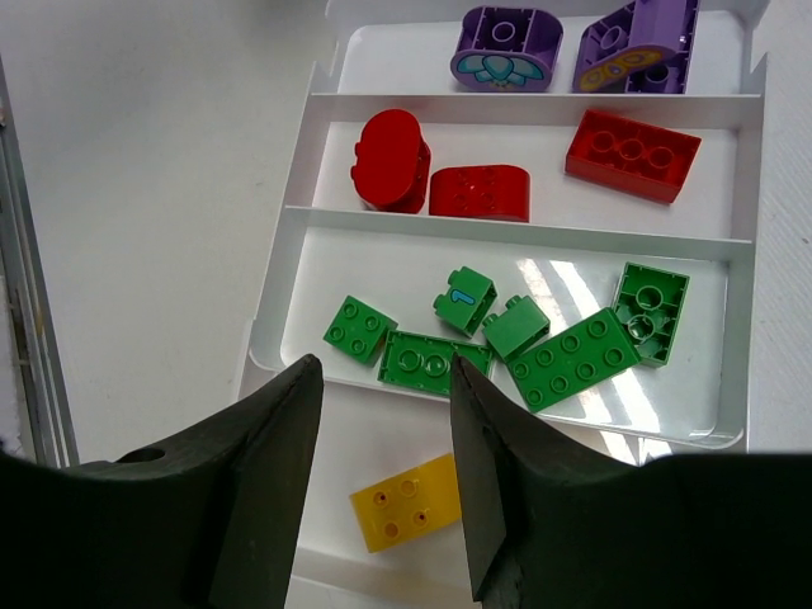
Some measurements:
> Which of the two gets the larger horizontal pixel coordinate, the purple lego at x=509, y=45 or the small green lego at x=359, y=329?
the purple lego
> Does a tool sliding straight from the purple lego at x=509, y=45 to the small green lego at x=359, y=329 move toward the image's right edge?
no
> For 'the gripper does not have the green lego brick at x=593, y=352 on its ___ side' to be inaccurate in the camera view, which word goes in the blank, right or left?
right
